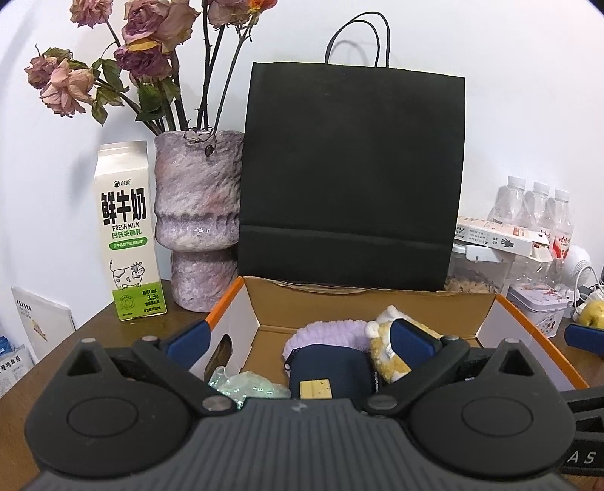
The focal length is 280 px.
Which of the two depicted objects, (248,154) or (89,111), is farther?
(89,111)

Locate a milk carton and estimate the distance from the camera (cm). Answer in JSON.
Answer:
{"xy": [126, 230], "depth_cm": 29.8}

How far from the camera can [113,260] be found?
29.7 centimetres

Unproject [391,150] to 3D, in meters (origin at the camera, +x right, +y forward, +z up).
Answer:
(0.099, 0.281, 0.110)

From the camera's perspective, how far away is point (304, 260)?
1.070 feet

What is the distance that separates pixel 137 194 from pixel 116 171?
0.133ft

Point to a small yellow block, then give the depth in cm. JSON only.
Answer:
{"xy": [315, 388], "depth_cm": 17.9}

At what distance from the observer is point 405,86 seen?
257 millimetres

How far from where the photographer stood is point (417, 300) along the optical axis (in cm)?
30.4

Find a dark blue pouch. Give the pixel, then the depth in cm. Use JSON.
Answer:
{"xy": [332, 365], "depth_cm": 21.4}

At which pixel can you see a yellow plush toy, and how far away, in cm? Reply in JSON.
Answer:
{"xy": [385, 358], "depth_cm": 19.8}

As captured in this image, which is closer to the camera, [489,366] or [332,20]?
[489,366]

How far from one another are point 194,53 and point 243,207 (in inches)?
11.96

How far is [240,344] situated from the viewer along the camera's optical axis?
0.901ft

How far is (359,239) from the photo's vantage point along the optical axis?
0.31 m

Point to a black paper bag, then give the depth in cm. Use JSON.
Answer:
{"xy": [350, 181], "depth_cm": 29.8}

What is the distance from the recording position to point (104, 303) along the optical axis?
21.14 inches

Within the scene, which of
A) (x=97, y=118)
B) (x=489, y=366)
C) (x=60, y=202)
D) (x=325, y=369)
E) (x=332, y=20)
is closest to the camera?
(x=489, y=366)

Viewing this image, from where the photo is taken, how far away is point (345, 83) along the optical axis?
10.63 inches

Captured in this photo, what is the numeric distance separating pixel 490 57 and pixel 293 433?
0.55m

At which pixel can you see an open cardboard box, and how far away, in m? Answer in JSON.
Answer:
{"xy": [377, 292], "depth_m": 0.308}

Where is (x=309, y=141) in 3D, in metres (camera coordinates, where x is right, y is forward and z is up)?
(0.010, 0.292, 0.120)

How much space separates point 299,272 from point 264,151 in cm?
14.5
